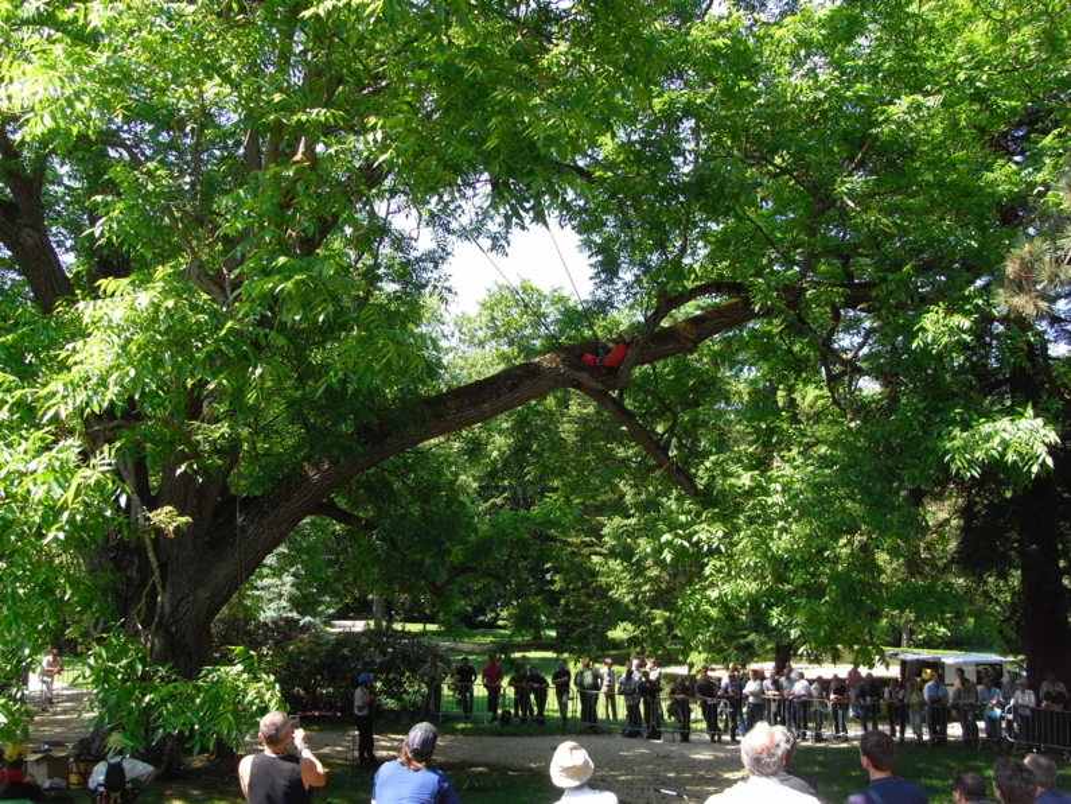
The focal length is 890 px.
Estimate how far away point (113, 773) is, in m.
8.547
